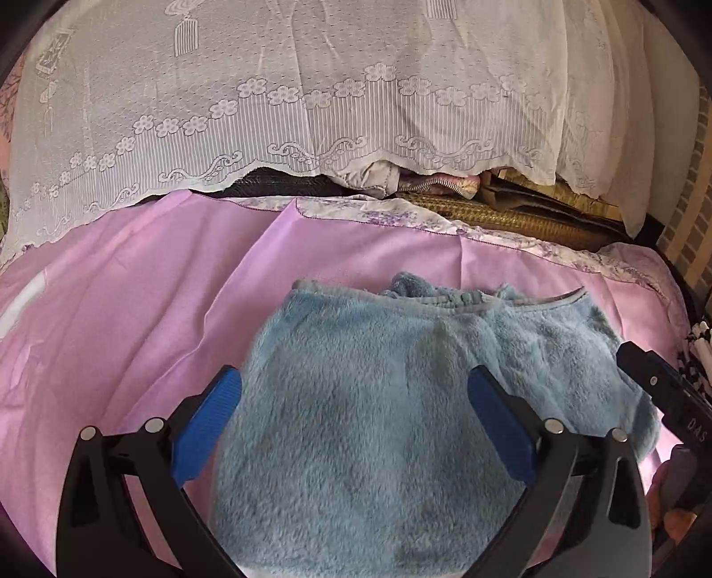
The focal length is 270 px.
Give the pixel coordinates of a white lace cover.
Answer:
(289,98)

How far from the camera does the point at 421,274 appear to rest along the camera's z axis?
11.26 inches

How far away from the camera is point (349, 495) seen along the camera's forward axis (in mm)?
117

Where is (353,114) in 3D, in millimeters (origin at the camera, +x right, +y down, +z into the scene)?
(0, -293, 383)

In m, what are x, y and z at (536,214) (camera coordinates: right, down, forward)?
(0.379, -0.159, 0.457)

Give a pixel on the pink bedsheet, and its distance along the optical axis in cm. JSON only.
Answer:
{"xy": [134, 311], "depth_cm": 21.3}

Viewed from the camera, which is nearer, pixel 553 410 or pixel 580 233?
pixel 553 410

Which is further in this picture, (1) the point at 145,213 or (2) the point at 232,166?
(2) the point at 232,166

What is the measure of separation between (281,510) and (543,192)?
0.613 meters

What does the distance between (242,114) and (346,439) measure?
1.618ft

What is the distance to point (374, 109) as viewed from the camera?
37.6 cm

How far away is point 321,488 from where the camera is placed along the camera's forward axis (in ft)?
0.390

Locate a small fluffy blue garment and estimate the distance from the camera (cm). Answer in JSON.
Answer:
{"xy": [365, 400], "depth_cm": 15.5}

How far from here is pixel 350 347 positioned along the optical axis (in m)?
0.177

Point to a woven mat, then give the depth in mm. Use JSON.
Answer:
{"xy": [512, 218], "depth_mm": 450}

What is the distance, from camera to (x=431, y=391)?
0.532 feet

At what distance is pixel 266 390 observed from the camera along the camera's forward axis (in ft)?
0.517

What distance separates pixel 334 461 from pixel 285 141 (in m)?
0.469

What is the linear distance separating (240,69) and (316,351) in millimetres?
474

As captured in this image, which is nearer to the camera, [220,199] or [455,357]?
[455,357]

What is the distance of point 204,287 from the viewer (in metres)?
0.253
